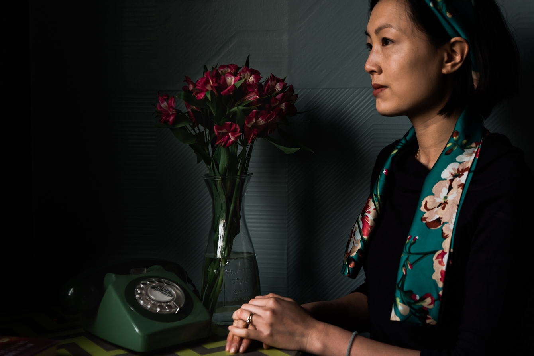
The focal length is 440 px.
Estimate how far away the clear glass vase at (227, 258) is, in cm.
103.0
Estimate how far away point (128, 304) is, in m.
0.910
